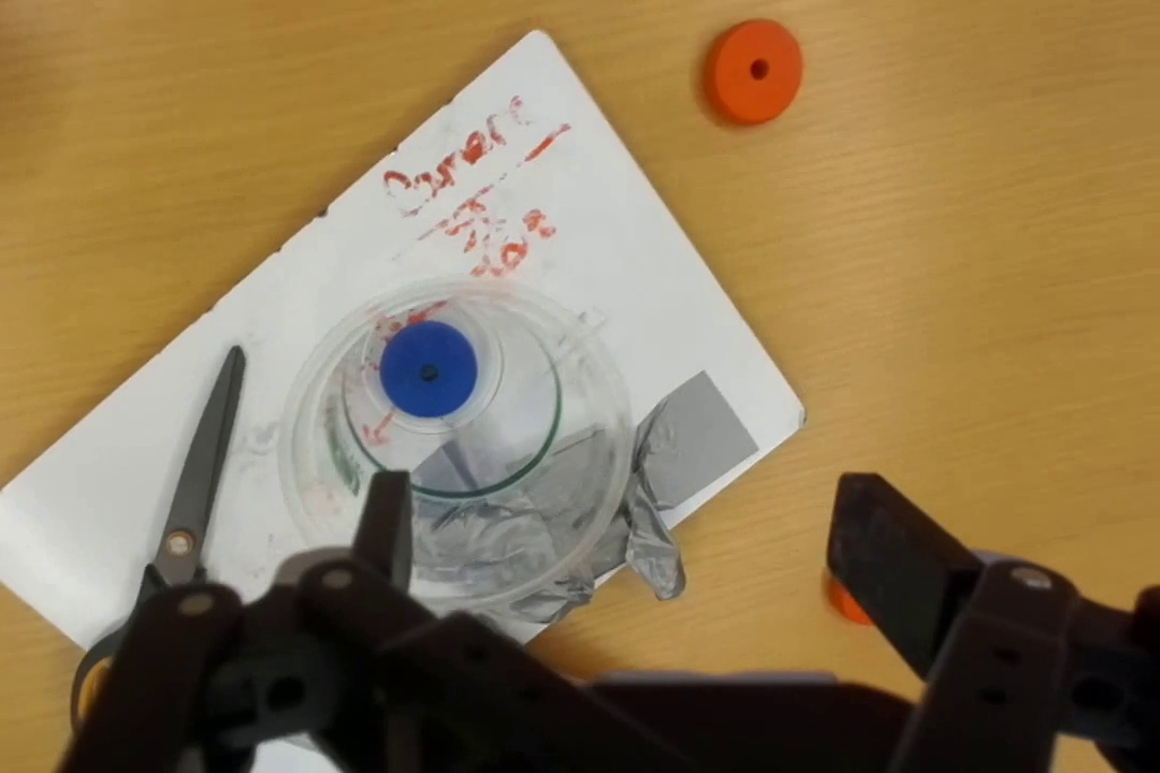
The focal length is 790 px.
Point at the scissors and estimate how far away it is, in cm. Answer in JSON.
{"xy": [184, 535], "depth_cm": 31.2}
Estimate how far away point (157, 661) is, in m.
0.10
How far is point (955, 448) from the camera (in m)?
0.36
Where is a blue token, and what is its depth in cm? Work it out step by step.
Location: (426, 368)
Opposite edges: (379, 369), (476, 369)
Apparent size = 476 − 379 = 97 px
Physical size ≈ 3.7 cm
Depth = focal length × physical size / apparent size = 790 × 3.7 / 97 = 30.1 cm
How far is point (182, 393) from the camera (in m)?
0.30
